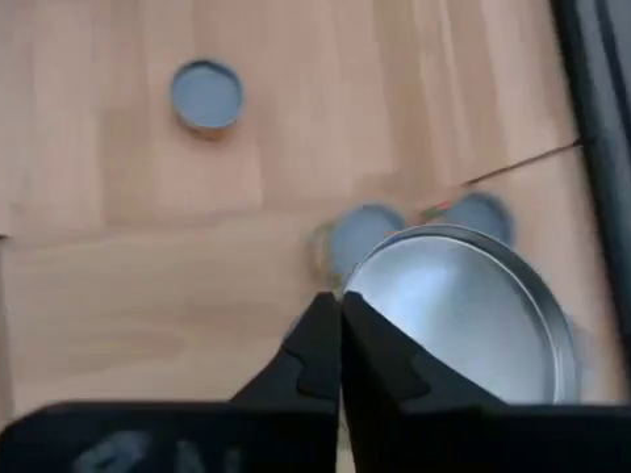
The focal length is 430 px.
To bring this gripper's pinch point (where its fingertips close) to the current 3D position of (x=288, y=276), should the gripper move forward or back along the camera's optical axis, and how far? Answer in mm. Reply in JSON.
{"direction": "forward", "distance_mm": 238}

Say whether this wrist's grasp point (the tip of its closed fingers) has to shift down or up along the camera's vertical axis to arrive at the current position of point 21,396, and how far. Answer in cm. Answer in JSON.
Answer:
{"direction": "down", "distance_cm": 9.2}

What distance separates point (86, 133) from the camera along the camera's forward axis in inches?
14.17

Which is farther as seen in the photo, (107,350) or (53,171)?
(53,171)

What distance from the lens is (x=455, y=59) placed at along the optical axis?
473mm

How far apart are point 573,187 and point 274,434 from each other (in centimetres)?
55.8

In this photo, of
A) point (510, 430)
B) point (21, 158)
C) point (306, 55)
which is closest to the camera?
point (510, 430)

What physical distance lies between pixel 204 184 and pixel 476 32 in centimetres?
35.2

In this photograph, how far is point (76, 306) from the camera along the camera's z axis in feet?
0.989

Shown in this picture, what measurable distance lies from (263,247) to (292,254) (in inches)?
0.96

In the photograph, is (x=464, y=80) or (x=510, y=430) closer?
(x=510, y=430)

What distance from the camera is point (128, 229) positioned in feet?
1.043

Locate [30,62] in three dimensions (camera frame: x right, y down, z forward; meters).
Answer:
(-0.244, -0.149, 0.354)

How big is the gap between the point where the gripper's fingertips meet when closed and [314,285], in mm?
243

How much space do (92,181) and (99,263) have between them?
0.087 meters

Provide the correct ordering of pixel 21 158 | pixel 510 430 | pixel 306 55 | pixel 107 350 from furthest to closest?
pixel 306 55, pixel 21 158, pixel 107 350, pixel 510 430

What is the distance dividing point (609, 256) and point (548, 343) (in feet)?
1.489

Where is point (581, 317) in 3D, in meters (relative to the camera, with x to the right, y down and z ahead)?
(0.295, 0.090, 0.481)

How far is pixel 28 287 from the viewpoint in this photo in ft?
0.966

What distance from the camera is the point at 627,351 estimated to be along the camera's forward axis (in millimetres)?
492

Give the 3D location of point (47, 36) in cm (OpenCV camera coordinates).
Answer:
(-23.3, -17.5, 36.0)

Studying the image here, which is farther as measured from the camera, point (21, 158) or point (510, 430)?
point (21, 158)

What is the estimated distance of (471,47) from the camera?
481mm

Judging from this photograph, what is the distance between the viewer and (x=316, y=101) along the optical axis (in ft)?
1.386

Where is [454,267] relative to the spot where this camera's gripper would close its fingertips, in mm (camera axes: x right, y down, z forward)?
(36, -9, 25)

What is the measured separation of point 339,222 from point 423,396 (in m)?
0.253

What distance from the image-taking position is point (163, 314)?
1.040 ft
